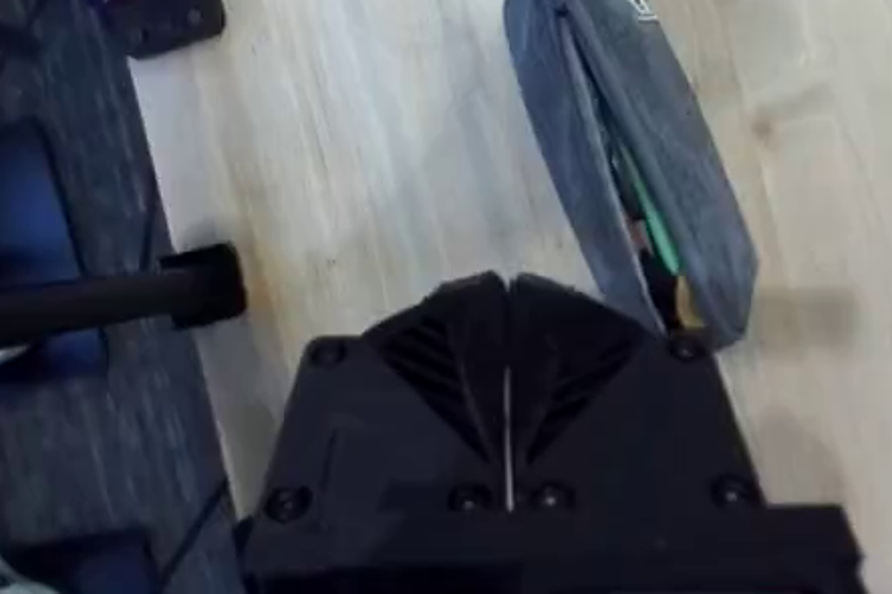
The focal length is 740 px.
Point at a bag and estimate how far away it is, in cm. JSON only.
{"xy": [625, 111], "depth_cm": 33.7}
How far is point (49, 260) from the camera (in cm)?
140.1
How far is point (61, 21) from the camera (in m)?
1.405
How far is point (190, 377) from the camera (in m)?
1.358
